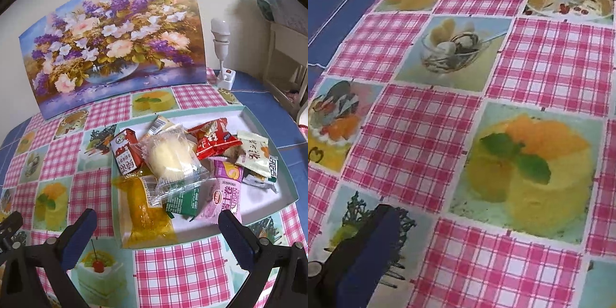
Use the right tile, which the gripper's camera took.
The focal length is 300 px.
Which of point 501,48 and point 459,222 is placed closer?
point 459,222

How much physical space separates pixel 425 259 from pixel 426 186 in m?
0.067

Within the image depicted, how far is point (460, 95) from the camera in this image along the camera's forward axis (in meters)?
0.304

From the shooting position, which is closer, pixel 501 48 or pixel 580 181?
pixel 580 181

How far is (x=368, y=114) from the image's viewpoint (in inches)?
12.96

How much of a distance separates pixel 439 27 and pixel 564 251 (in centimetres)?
30.7

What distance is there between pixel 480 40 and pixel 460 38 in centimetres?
2.8

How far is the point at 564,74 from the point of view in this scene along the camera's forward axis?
0.920 feet

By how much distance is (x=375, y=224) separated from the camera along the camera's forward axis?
0.318 ft

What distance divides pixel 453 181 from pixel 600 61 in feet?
0.642

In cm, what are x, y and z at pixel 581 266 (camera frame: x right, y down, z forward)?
(8.9, 8.9, 20.3)

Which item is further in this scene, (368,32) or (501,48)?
(368,32)

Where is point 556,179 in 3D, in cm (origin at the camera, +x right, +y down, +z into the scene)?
(7.9, 2.2, 23.9)

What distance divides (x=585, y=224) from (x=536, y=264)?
5.0 centimetres

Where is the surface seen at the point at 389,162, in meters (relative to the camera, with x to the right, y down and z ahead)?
(-0.074, 0.009, 0.292)

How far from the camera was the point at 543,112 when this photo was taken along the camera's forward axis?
0.270 metres

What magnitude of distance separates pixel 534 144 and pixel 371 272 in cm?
20.0

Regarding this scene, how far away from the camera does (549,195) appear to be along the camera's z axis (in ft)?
0.769

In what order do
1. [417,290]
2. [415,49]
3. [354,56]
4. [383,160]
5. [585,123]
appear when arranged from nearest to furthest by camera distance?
[417,290], [585,123], [383,160], [415,49], [354,56]

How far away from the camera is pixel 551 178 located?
0.241 meters

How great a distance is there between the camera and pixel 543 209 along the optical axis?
0.232 meters

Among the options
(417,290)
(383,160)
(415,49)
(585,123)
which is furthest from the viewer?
(415,49)

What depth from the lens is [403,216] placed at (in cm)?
26.3
